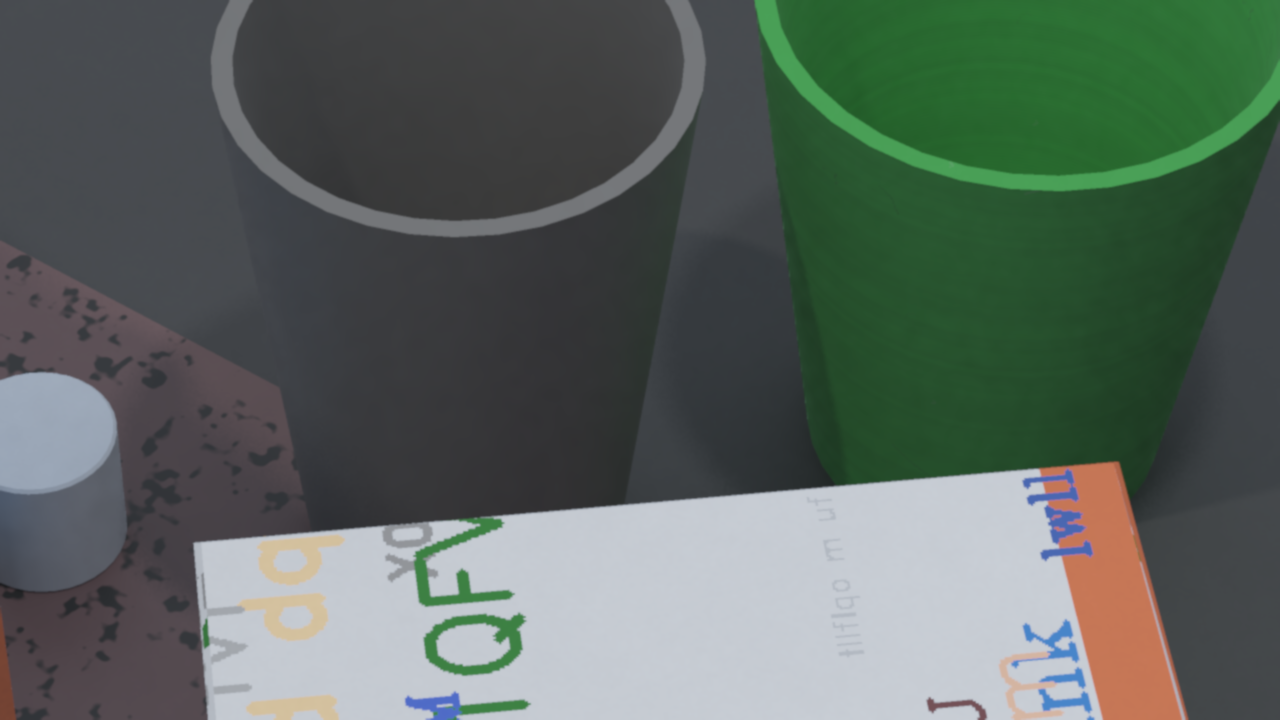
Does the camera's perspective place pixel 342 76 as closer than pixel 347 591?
No

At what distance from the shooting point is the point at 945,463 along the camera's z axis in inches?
26.67

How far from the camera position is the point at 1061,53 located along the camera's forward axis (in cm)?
69.7

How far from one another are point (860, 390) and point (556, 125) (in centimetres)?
6.2

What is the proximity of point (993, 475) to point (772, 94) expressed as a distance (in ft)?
0.597

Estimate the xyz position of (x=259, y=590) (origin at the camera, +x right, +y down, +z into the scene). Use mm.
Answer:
(-40, 24, 460)

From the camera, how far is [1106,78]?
2.282 ft

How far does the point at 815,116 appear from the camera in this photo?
631 millimetres

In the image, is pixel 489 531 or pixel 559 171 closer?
pixel 489 531

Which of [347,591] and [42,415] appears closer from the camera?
[347,591]

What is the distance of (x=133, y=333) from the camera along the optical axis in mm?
721

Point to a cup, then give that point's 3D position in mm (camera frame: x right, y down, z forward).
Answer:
[468,311], at (-24, -7, 614)

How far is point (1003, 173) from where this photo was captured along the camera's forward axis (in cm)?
62.1

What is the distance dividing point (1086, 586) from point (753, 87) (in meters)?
0.312

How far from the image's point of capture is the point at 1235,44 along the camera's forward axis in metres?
0.668

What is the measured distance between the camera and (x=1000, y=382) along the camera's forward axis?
65.7 centimetres

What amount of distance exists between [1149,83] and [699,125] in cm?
9.7

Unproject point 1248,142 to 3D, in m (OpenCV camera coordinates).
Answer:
(0.087, -0.031, 0.631)
